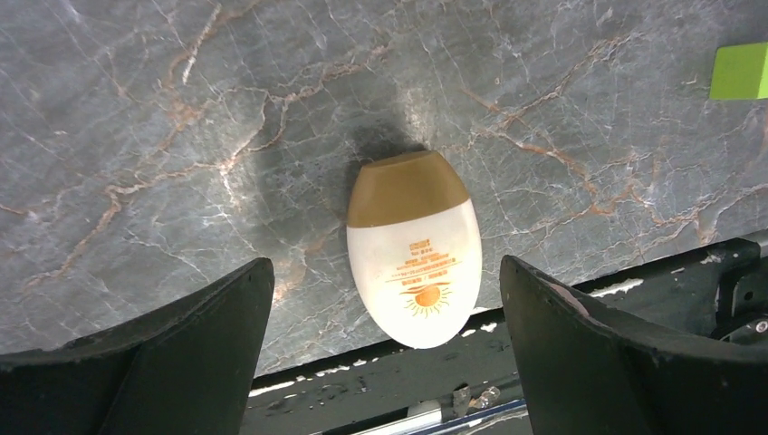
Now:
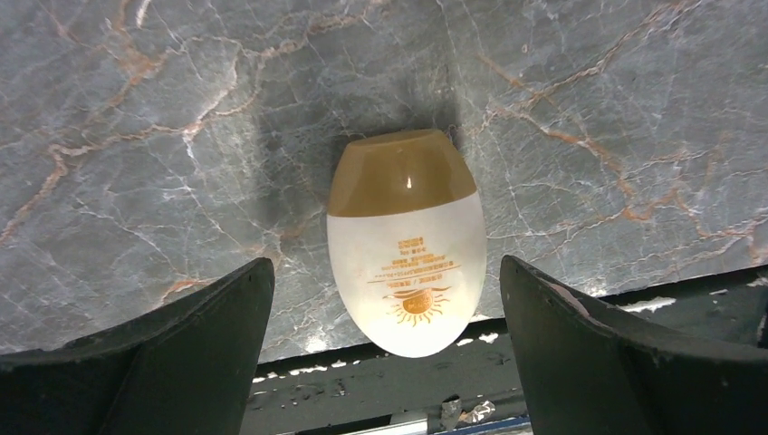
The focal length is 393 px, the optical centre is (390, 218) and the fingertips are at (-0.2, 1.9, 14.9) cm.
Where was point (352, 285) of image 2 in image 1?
[372, 286]
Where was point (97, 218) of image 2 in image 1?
[145, 247]
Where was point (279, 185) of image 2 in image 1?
[302, 206]
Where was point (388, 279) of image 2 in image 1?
[402, 277]
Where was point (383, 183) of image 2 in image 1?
[393, 197]
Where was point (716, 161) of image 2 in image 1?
[660, 160]
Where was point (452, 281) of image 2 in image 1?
[455, 275]
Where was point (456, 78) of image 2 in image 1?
[444, 108]
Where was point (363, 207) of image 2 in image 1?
[378, 218]
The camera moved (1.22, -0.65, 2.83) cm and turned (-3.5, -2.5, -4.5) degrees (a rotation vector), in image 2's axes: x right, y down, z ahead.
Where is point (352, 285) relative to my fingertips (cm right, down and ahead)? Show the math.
Same point in image 1: (372, 286)
Lens distortion: small
Without the rotation = (372, 286) rotated by (3.5, 2.5, 4.5) degrees = (385, 261)
Parallax in x = 385 - 352 = 33 px
Pixels from centre = 385 - 390 = -5 px
Depth = (focal length * move right - pixels from centre * move ahead) / parallax = (393 * 1.22 - (-5) * 2.83) / 33 = (479.46 - (-14.15)) / 33 = 493.61 / 33 = 15.0 cm
Right of the camera = (x - centre x) * depth / focal length = (352 - 390) * 15.0 / 393 = -1.5 cm
Down from the camera = (y - centre y) * depth / focal length = (285 - 218) * 15.0 / 393 = 2.6 cm
From the fingertips = (right, down, depth) - fingertips = (-1.5, 2.6, 15.0) - (-0.2, 1.9, 14.9) = (-1.3, 0.7, 0.1) cm
Is that point where the fingertips would close? yes
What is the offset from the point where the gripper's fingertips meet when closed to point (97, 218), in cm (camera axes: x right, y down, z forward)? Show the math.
Same point in image 1: (145, 247)
Lens distortion: small
Without the rotation = (145, 247) rotated by (3.5, 2.5, 4.5) degrees = (168, 204)
Parallax in x = 168 - 97 = 71 px
Pixels from centre = 168 - 390 = -222 px
Depth = (focal length * move right - pixels from centre * move ahead) / parallax = (393 * 1.22 - (-222) * 2.83) / 71 = (479.46 - (-628.26)) / 71 = 1107.72 / 71 = 15.6 cm
Right of the camera ≈ -11.8 cm
Down from the camera ≈ 0.0 cm
From the fingertips = (right, down, depth) - fingertips = (-11.8, 0.0, 15.6) - (-0.2, 1.9, 14.9) = (-11.6, -1.9, 0.7) cm
Is that point where the fingertips would close? no
